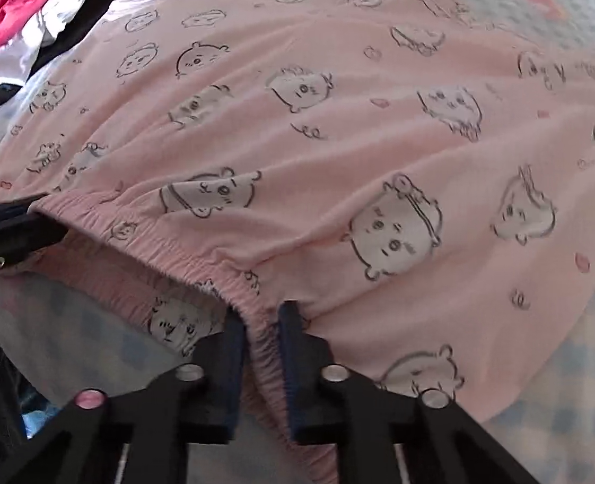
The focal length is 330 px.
Operator: Tell me if point column 7, row 193 is nearer to the camera than 40cm.
A. Yes B. No
Robot: A
Operator: Tell me: point column 233, row 457 or point column 321, row 354, which is nearer the camera?
A. point column 233, row 457 B. point column 321, row 354
Robot: B
Operator: So how far away from us is point column 131, row 238 in this picture?
A. 2.8cm B. 4.6cm C. 7.5cm D. 12.3cm
Robot: D
Operator: Please report the distance between the lens and point column 220, row 167.
A. 24.7cm B. 14.8cm
Robot: B
Operator: Compare the depth of point column 117, row 36 and point column 516, row 219. Which is farther?
A. point column 117, row 36 B. point column 516, row 219
Robot: A
